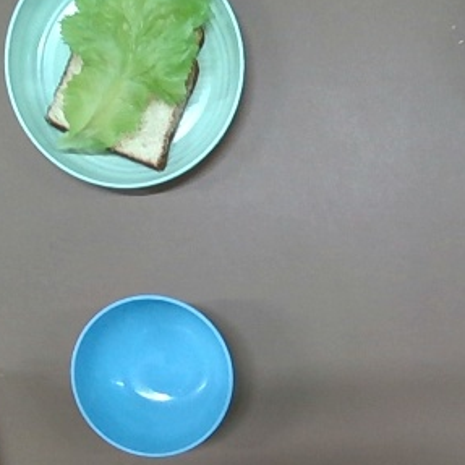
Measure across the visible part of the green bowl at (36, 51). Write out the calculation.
Actual size: about 20.0 cm
Edge pixels: (5, 63), (243, 63)
Size in the image = 243 - 5 = 238 px
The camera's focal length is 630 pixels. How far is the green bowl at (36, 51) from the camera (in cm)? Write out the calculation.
Depth = focal length * actual size / size in the image = 630 * 20.0 / 238 = 52.9 cm
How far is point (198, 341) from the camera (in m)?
0.546
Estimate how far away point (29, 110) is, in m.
0.530
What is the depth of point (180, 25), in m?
0.507
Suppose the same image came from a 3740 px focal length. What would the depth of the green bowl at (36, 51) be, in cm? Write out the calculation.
Depth = focal length * actual size / size in the image = 3740 * 20.0 / 238 = 314.3 cm
